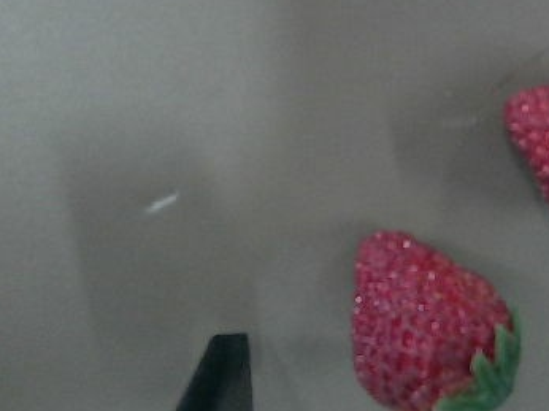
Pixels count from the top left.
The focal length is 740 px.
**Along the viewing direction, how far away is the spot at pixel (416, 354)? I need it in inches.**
It's about 5.2 in away.

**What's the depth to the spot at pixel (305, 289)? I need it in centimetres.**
About 15.2 cm from the camera.

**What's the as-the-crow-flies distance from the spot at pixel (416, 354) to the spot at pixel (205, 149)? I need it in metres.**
About 0.053 m apart.

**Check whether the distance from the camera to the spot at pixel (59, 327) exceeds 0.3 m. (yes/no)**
No.

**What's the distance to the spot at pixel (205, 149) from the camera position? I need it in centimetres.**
Close to 13.7 cm.

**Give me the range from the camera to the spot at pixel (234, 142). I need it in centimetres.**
Roughly 13.7 cm.

